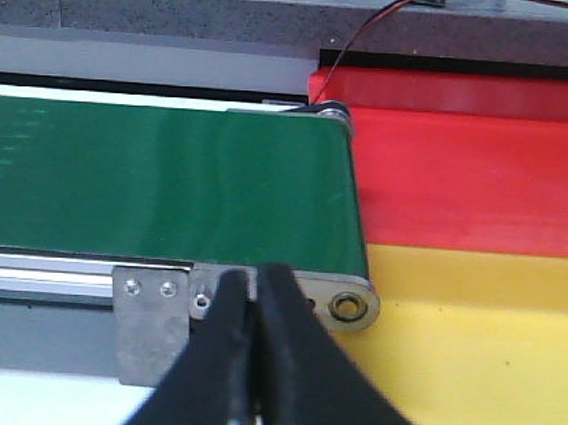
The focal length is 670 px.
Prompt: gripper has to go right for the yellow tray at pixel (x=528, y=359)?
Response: yes

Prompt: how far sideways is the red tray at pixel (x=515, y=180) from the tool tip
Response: right: 0.188 m

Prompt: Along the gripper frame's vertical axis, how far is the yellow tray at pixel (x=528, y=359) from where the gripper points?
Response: down: 0.152 m

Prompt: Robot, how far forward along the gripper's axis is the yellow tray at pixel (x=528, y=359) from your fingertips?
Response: about 0.182 m

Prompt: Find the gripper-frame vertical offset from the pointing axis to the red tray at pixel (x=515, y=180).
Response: down: 0.132 m

